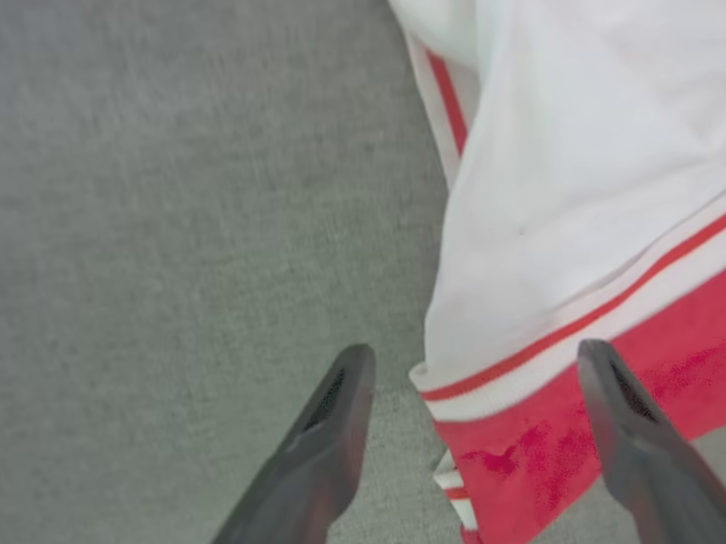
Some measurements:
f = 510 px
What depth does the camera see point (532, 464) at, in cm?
14.8 cm.

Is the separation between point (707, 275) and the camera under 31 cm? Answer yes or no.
Yes.

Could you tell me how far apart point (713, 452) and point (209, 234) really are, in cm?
17.6 cm.

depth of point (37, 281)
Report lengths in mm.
150 mm.

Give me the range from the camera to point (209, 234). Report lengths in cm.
14.5 cm.

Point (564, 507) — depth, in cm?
15.2 cm.

